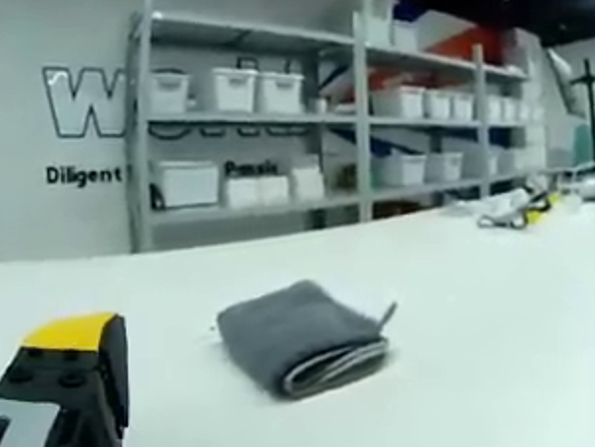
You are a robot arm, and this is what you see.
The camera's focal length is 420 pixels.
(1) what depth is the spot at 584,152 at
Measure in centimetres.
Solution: 186
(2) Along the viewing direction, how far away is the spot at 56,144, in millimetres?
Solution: 2365
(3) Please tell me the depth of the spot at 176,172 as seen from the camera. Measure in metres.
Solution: 2.45
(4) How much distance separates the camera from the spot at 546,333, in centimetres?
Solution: 50
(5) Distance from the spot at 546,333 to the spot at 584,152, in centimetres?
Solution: 189
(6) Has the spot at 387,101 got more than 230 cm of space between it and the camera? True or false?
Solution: true
